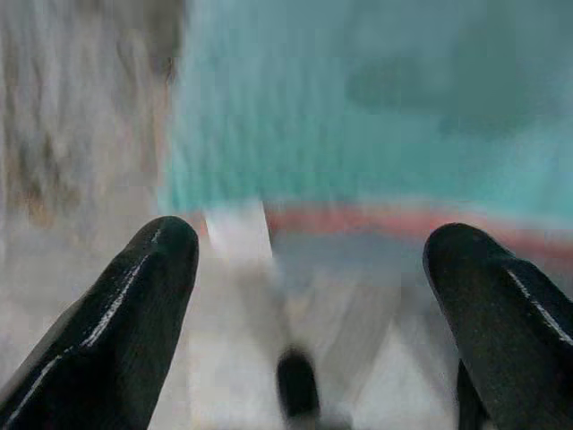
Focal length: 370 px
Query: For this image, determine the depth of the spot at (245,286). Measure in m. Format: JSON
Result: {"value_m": 0.695}
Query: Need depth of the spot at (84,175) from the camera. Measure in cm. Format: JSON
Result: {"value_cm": 77.7}
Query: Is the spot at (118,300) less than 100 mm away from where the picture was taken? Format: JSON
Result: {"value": true}
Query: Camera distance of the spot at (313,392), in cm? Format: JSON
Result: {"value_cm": 64.2}
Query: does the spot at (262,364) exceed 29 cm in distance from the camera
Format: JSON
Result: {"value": true}
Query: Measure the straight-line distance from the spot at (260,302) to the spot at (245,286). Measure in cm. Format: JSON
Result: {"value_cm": 4.1}
